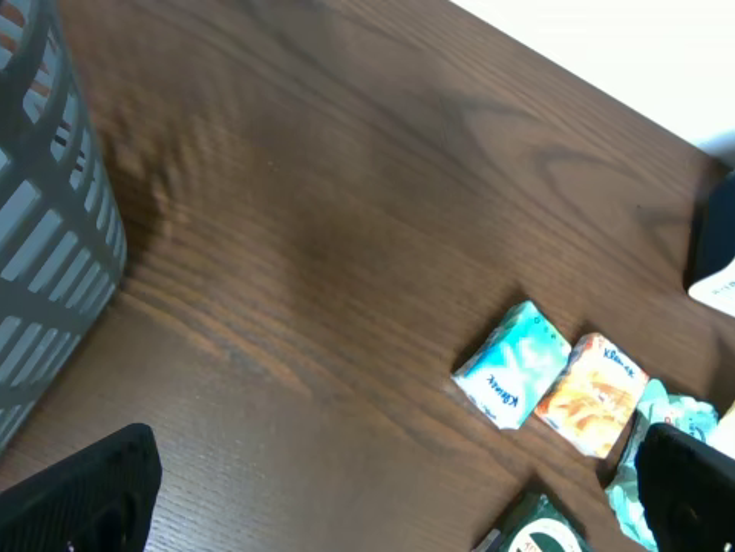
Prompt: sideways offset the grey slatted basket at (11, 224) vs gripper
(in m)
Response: left: 0.121

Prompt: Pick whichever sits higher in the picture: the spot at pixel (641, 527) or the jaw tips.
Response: the jaw tips

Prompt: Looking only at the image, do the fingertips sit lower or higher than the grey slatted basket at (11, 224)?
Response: lower

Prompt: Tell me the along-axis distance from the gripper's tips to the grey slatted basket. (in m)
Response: 0.077

